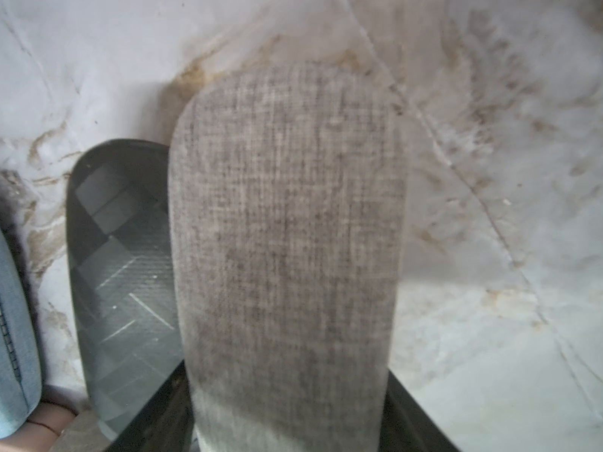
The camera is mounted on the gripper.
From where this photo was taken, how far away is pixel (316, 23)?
9.1 centimetres
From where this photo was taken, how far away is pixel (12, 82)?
10.6 centimetres
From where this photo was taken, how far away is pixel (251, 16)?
9.1 centimetres
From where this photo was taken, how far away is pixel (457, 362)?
13.0 centimetres
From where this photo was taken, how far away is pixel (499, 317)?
12.0 centimetres
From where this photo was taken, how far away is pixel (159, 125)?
10.6 centimetres
